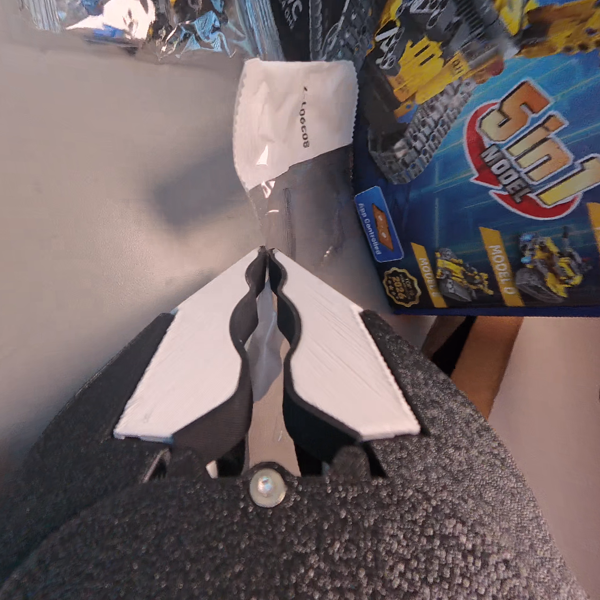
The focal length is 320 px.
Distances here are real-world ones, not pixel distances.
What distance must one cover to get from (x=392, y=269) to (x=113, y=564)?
0.22 metres

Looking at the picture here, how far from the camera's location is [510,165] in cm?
15.5

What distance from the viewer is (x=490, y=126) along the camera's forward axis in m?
0.15

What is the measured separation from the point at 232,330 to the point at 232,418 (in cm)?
2.6

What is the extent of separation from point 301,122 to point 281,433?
0.17 m

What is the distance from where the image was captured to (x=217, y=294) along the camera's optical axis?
0.10 meters

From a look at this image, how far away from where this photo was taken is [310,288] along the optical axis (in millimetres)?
108

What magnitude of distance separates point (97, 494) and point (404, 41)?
0.707ft

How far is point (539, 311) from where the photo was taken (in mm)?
180

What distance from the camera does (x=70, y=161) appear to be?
13.3 cm

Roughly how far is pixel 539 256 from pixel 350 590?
6.78 inches

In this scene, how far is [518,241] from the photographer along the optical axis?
0.551ft

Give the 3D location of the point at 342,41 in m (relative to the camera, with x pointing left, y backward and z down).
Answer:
(-0.024, -0.184, -0.154)

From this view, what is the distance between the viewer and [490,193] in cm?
16.7

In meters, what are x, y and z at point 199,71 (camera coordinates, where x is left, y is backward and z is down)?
(0.060, -0.173, -0.133)

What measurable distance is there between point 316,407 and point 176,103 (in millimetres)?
177

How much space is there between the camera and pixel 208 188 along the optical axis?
173 millimetres

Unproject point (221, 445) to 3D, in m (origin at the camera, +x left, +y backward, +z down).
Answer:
(0.018, -0.072, 0.032)
